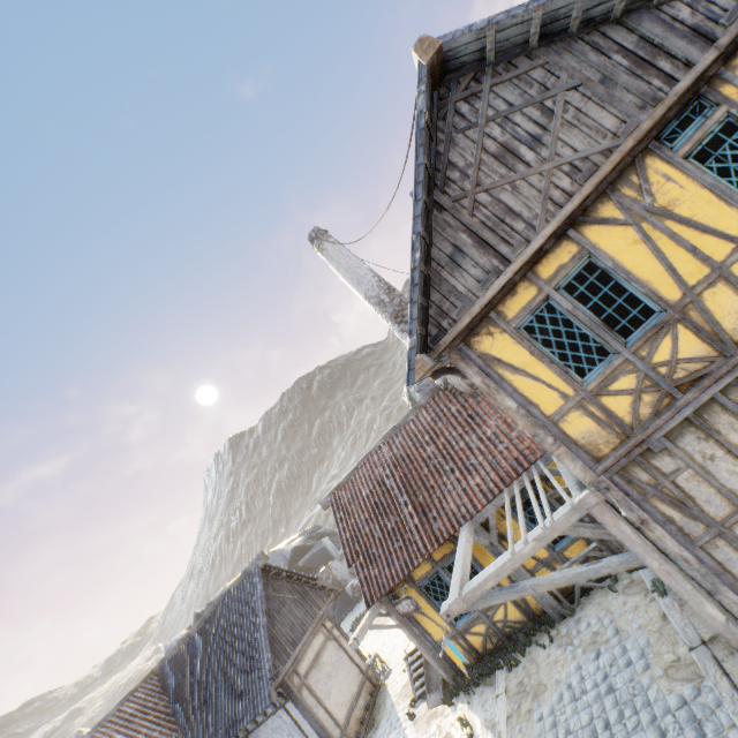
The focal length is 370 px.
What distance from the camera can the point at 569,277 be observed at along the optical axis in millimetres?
5461

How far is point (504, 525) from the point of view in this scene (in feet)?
29.4

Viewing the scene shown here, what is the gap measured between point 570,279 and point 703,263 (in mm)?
1600

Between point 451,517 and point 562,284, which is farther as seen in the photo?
point 451,517

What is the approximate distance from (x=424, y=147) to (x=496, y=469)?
7.02m

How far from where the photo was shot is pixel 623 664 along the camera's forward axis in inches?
253

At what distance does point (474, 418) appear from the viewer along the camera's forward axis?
10.0 meters

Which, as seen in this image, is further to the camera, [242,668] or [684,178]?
[242,668]

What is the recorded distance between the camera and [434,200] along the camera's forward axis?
5.75 m

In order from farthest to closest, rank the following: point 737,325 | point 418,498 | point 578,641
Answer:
point 418,498
point 578,641
point 737,325

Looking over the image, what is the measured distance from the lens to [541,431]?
5734 mm

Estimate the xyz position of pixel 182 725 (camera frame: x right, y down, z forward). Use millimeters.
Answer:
(-6202, 11886, 12289)

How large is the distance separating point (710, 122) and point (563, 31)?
89.8 inches

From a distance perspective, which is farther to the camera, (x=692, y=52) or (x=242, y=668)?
(x=242, y=668)

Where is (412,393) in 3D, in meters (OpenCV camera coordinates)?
(2.24, 1.29, 19.16)

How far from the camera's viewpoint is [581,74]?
4996 mm

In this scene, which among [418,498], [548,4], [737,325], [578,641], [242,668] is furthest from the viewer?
[242,668]

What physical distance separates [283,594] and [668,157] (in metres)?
15.3

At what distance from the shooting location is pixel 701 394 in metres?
5.04

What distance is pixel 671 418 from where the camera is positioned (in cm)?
513

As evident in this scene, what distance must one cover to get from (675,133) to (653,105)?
1.72ft

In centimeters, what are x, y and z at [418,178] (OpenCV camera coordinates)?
(69, -268, 518)

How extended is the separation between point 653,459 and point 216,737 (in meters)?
14.2
